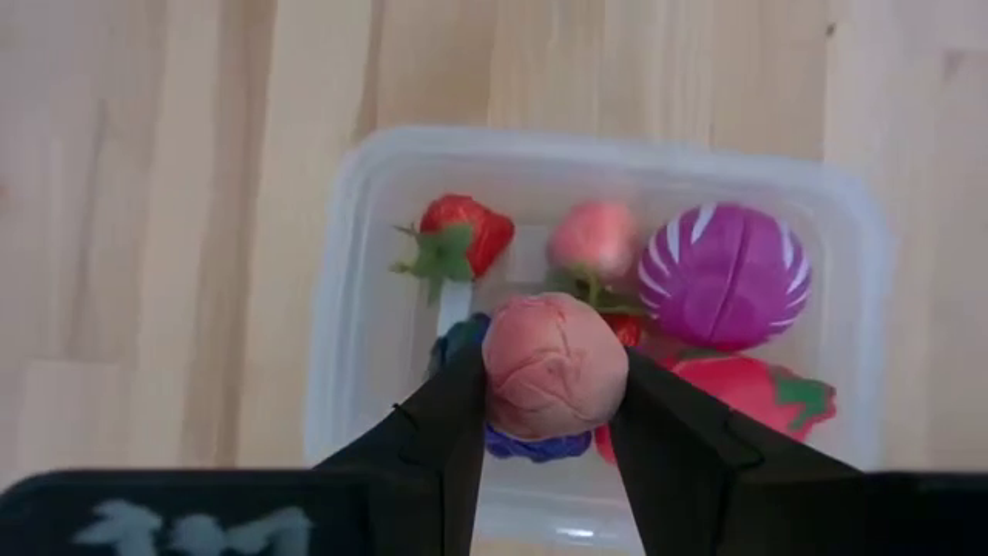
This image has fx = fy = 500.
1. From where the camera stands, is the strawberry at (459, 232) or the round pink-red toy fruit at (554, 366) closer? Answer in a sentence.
Measured from the camera, the closer of the strawberry at (459, 232) and the round pink-red toy fruit at (554, 366) is the round pink-red toy fruit.
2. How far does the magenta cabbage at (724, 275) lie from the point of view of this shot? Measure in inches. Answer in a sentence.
The range from the camera to the magenta cabbage at (724, 275) is 6.2 inches.
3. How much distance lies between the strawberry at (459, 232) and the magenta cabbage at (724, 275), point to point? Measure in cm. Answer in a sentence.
In the real scene, the strawberry at (459, 232) and the magenta cabbage at (724, 275) are separated by 8.8 centimetres, point to point.
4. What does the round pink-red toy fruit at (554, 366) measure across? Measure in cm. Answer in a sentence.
The estimated width of the round pink-red toy fruit at (554, 366) is 2.6 centimetres.
